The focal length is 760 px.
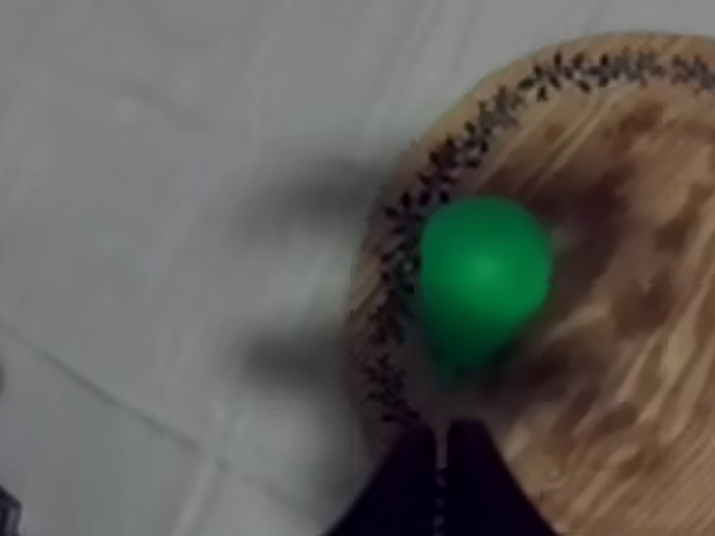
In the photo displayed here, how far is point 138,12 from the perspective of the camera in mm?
448

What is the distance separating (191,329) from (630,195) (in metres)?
0.24

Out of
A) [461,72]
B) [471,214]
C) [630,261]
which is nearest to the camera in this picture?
[471,214]

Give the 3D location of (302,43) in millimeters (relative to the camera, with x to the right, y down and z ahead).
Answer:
(-33, -126, 415)

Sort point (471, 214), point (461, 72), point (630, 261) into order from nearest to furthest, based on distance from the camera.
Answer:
1. point (471, 214)
2. point (630, 261)
3. point (461, 72)

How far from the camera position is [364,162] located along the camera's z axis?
39.7 cm

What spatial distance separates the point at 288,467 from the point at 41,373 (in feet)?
0.56

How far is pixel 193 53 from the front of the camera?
1.420 feet

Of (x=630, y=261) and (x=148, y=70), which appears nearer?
(x=630, y=261)

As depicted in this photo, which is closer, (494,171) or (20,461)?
(494,171)

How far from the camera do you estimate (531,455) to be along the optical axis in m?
0.35

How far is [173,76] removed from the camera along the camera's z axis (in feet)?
1.43

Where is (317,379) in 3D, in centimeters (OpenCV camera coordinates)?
(-2.1, 5.8, 39.0)

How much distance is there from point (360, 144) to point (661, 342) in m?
0.19

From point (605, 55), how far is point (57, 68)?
0.34 m

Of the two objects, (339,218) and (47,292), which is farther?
(47,292)

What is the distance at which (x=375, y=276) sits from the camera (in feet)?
1.25

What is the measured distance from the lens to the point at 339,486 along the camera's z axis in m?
0.38

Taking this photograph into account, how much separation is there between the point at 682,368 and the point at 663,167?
0.333ft

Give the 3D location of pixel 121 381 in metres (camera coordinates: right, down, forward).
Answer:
(-0.138, 0.064, 0.420)

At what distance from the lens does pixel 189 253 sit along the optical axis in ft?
1.37

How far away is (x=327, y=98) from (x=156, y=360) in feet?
0.57

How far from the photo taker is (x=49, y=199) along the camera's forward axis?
0.45 meters
